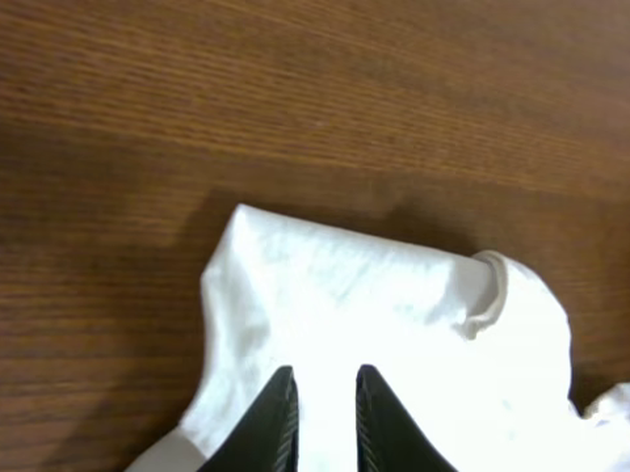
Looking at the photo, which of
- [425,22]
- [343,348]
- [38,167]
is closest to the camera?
[38,167]

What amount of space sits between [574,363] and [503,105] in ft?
0.456

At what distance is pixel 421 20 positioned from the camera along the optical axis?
0.608 feet

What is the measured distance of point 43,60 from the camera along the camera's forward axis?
0.129 m

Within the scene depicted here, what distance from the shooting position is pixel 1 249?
12.3cm

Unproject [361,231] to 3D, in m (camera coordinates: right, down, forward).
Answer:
(0.019, -0.002, 0.169)

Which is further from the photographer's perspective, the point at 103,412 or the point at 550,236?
the point at 550,236

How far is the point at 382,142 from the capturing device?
17.5 cm

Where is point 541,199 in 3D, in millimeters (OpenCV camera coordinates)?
(115, -18, 211)

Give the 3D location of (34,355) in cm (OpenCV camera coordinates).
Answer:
(-8.1, 3.5, 12.5)

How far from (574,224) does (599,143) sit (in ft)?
0.171

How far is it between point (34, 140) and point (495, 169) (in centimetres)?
18.3

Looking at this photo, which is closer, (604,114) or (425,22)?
(425,22)

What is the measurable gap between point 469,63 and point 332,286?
127mm

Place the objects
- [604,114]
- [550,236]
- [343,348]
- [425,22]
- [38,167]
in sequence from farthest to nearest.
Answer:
[604,114] > [550,236] > [425,22] > [343,348] > [38,167]

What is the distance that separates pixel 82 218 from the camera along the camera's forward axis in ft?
0.432

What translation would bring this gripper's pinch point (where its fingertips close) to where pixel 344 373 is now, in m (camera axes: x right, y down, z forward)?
(0.008, 0.015, 0.058)

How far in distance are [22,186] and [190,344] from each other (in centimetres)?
6.8

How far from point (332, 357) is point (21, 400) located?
94mm

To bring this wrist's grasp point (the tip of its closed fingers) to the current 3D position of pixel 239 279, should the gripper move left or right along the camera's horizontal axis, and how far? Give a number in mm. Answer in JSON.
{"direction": "left", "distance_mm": 28}

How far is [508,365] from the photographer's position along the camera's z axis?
158 millimetres

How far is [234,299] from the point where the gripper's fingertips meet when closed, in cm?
5.6

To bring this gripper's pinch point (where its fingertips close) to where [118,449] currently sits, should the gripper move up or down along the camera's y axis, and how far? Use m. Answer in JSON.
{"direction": "down", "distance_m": 0.032}

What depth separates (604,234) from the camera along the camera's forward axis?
230 mm

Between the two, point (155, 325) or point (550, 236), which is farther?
point (550, 236)

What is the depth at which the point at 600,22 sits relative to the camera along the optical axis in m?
0.236

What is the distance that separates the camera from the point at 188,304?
0.468ft
